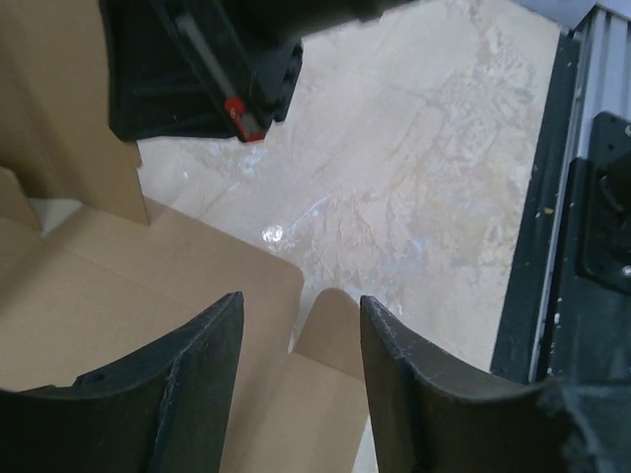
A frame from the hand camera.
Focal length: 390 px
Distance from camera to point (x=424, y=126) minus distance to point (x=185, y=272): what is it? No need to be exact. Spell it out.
Ten centimetres.

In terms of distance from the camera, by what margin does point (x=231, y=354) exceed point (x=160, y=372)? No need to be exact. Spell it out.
Five centimetres.

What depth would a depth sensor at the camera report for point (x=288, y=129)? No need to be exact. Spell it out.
Thirty-three centimetres.

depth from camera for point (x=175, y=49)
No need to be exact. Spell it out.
Fifteen centimetres.

